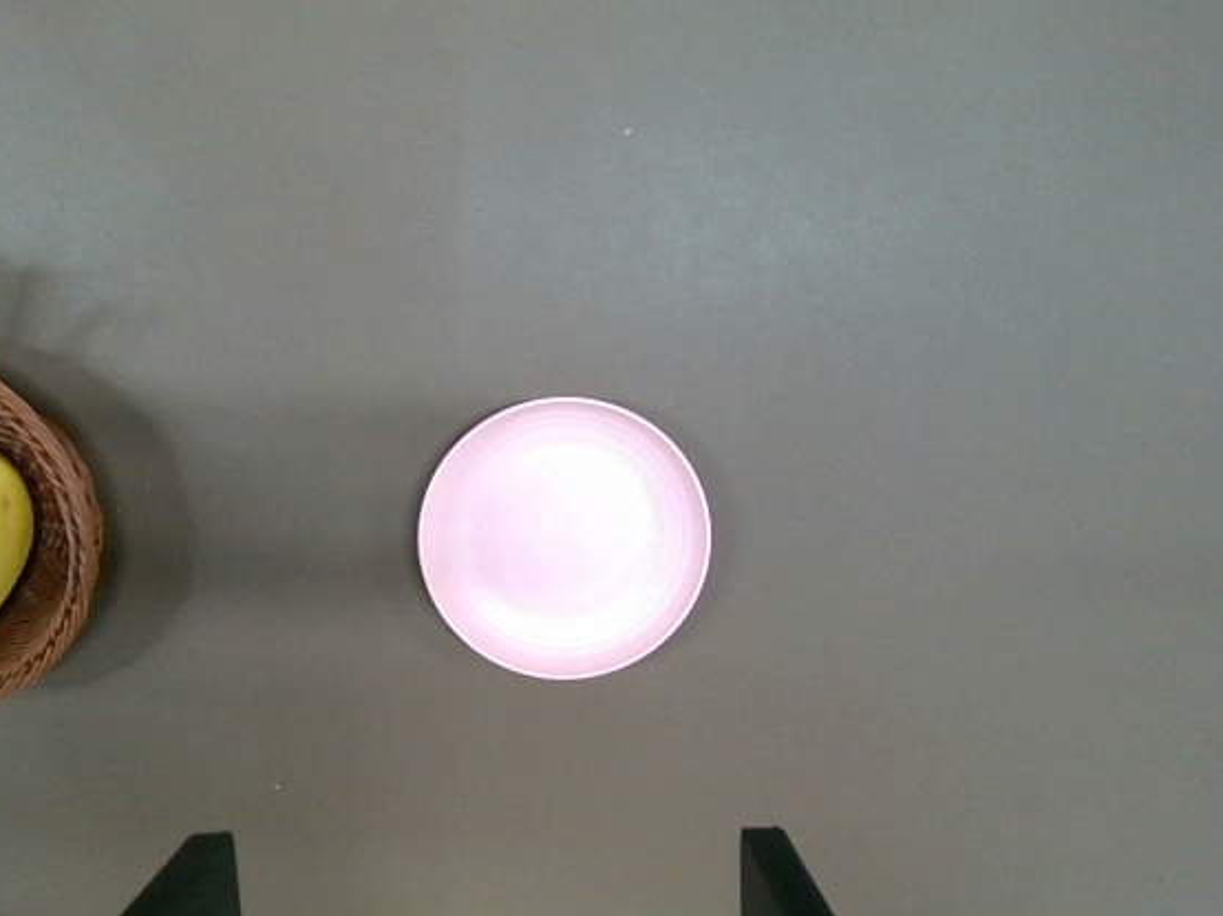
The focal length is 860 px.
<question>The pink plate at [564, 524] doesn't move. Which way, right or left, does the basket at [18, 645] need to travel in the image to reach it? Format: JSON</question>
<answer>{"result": "right"}</answer>
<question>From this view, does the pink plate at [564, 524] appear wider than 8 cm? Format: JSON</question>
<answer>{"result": true}</answer>
